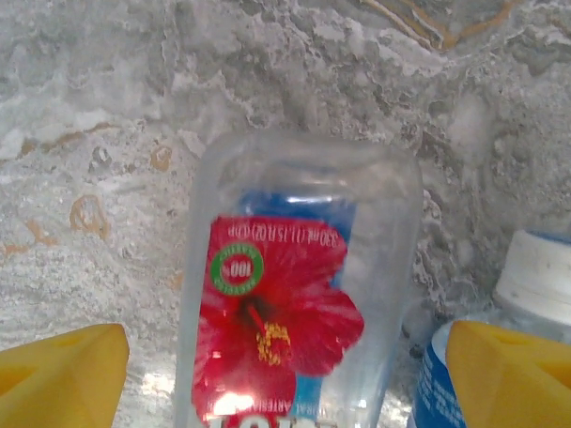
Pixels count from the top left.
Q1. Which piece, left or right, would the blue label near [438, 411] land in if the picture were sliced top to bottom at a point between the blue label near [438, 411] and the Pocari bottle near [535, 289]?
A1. Left.

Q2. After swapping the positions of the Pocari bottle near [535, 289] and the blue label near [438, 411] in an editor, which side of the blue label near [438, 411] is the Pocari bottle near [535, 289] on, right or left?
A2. Left.

